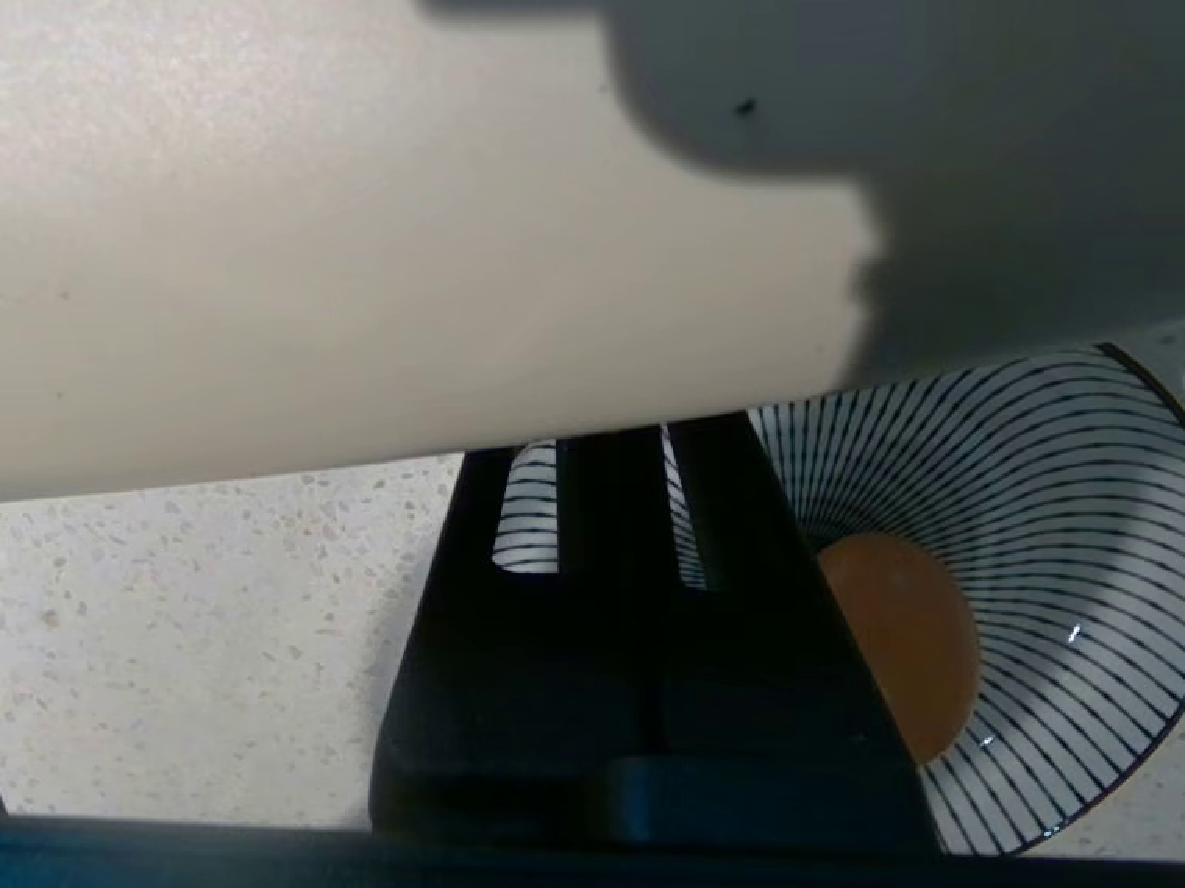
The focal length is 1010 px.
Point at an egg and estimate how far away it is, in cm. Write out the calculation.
Location: (903, 639)
Endpoints: (868, 534), (962, 727)
Apparent span = √((962 − 868)² + (727 − 534)²) = 215 px
Real span ≈ 5.0 cm
Distance = focal length × real span ÷ apparent span = 1010 × 5.0 ÷ 215 = 23.5 cm
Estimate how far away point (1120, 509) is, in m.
0.240
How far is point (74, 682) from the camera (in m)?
0.277
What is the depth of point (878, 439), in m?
0.237
